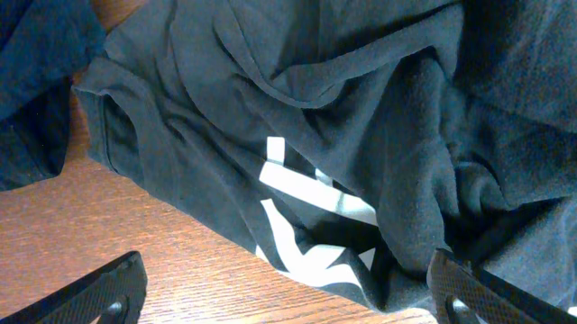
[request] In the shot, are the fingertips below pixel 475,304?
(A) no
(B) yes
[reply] (A) no
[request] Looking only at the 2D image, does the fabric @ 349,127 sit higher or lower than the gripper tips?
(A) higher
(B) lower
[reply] (A) higher
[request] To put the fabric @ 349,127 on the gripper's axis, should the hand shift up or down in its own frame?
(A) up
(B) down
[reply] (A) up
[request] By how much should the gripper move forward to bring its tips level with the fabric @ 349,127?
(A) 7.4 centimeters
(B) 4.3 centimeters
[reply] (A) 7.4 centimeters
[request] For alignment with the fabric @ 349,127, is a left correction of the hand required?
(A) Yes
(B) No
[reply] (B) No
